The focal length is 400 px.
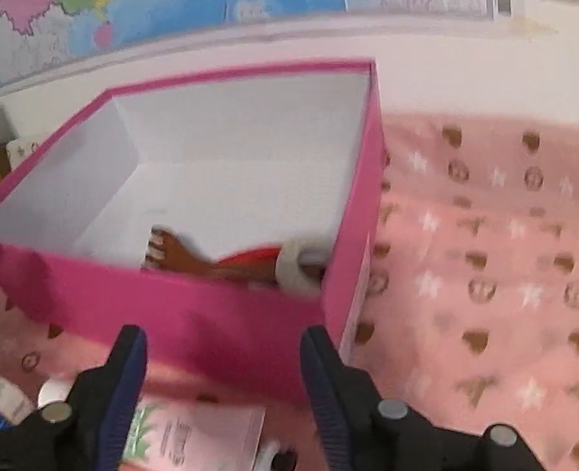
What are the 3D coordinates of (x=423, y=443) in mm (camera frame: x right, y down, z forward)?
(28, 40, 66)

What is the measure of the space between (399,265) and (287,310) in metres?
0.155

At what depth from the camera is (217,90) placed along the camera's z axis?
355 millimetres

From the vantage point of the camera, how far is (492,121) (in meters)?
0.314

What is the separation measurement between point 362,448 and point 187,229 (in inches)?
11.84

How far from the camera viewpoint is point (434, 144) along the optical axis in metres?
0.335

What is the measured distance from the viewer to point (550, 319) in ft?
0.726

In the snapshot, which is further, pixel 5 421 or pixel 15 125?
pixel 15 125

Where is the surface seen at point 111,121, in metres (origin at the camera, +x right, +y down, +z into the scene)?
(-0.195, -0.128, 0.395)

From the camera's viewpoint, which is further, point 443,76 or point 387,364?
point 443,76

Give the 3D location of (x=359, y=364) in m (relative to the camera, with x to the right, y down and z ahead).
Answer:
(0.045, 0.078, 0.232)

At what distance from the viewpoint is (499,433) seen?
0.068 metres

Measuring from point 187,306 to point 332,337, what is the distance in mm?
66

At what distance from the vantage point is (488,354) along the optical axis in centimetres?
21.6

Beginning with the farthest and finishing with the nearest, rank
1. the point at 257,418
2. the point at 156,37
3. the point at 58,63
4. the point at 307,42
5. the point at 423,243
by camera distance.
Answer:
the point at 58,63 > the point at 156,37 > the point at 307,42 > the point at 423,243 > the point at 257,418

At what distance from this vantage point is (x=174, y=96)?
0.370 m

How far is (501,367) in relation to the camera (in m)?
0.208

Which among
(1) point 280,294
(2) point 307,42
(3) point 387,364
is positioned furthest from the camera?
(2) point 307,42

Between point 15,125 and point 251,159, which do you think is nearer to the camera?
point 251,159

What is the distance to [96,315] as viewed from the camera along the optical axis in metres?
0.220

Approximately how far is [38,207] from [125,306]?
0.648 feet

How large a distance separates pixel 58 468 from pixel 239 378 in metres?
0.166

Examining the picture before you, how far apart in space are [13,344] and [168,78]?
0.961ft
